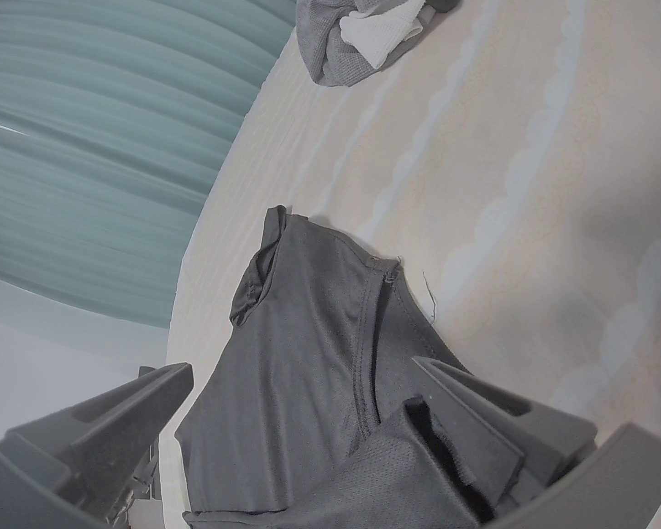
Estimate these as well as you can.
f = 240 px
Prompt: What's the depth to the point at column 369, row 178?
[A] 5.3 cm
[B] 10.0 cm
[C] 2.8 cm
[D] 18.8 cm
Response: D

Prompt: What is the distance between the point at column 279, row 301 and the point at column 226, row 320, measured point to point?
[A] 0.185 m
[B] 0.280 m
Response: A

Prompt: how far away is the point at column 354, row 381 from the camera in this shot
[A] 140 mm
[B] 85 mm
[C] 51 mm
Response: A

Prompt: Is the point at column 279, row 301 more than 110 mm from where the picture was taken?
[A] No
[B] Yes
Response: B

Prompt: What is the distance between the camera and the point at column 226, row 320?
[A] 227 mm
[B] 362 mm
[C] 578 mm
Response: B

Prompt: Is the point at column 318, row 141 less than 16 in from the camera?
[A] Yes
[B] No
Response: A

